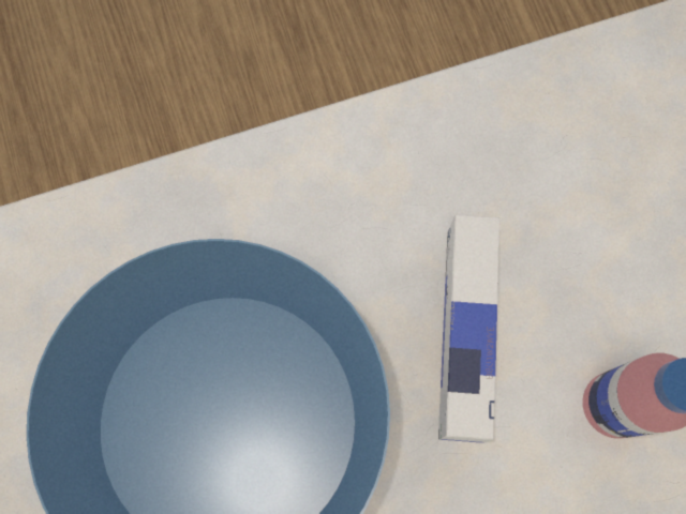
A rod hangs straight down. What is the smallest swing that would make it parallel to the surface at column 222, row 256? 11°
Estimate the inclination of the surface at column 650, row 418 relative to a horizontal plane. 68°
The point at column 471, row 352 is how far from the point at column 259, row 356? 150 mm
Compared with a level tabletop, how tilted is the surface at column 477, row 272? 0°
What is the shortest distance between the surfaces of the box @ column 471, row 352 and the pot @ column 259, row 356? 45 mm
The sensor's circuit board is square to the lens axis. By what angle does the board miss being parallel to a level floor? 15°
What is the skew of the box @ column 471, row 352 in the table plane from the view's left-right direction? 86°
